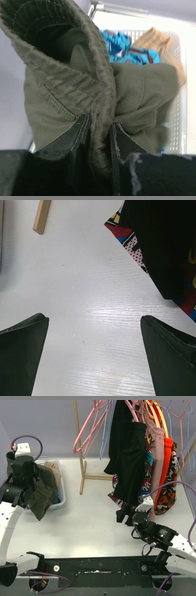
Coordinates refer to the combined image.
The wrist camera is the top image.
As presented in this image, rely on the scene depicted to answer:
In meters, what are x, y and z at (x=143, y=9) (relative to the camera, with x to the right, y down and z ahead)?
(0.154, -0.299, 0.589)

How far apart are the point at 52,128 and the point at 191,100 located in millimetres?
433

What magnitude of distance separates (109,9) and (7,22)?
1.885 feet

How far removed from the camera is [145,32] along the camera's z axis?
1.430 feet

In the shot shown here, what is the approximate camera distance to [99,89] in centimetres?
12.6

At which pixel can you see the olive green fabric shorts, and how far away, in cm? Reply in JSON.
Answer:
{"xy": [66, 81], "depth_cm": 12.1}

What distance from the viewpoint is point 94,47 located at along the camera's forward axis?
4.55 inches

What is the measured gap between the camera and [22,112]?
0.475 m

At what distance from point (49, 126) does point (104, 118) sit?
5.1 centimetres

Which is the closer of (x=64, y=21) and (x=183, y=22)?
(x=64, y=21)

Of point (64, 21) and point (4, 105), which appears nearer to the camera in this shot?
point (64, 21)

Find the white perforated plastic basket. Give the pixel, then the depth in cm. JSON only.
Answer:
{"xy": [177, 122], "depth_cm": 36.9}

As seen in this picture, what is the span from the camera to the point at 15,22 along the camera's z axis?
13.3 centimetres

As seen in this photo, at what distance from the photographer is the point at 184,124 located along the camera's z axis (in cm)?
35.8

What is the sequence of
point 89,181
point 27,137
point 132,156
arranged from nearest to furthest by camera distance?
point 132,156 < point 89,181 < point 27,137

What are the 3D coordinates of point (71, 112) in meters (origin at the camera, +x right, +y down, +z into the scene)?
(-0.020, 0.011, 0.136)

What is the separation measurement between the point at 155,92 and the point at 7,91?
0.362 metres

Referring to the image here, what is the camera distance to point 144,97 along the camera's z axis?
14.3cm

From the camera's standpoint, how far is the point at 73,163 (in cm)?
6.3
